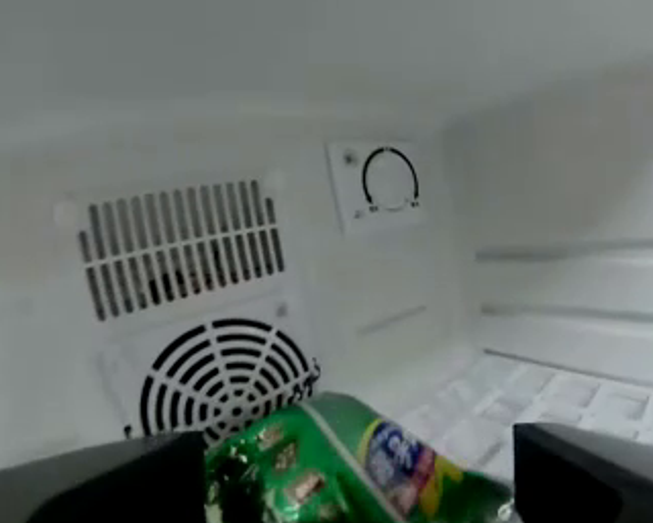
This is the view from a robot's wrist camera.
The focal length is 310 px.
the spot at (123,235) camera depth ... 4.1 inches
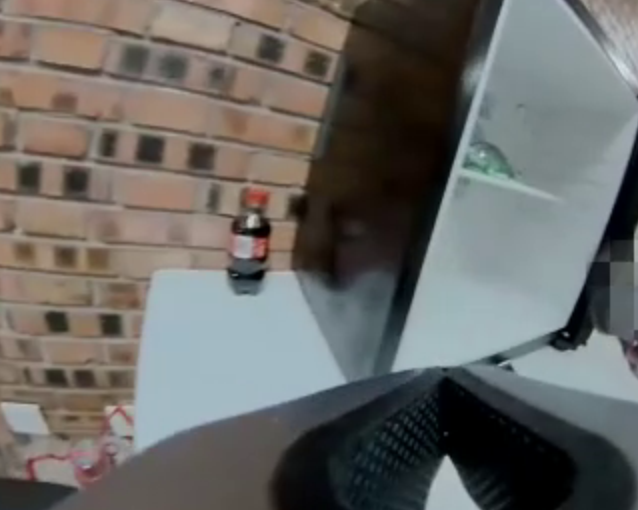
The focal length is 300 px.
the spot at (557,277) camera depth ... 16.5 inches
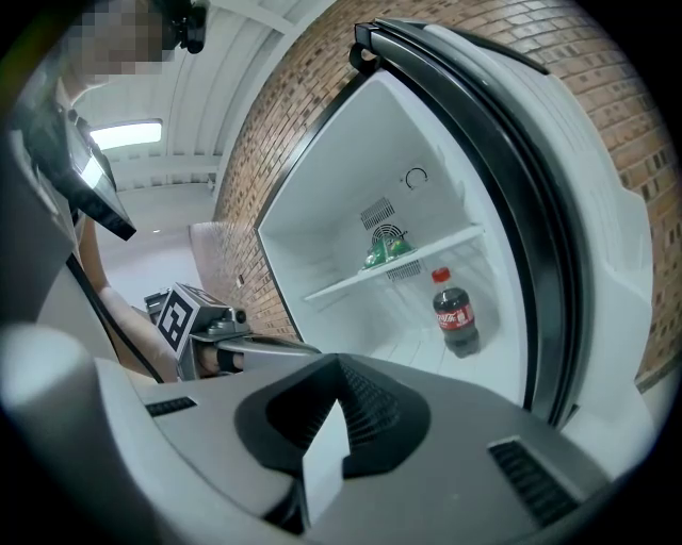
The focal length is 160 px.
the spot at (370,360) camera depth ... 3.7 inches
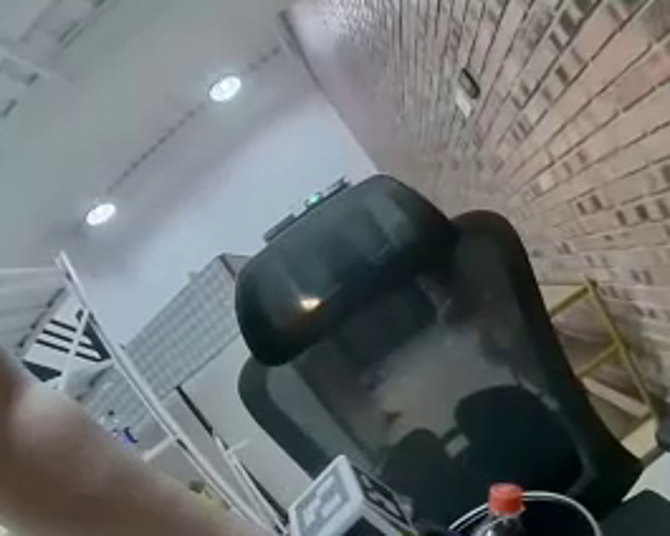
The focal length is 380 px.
the spot at (329,345) camera depth ... 23.1 inches
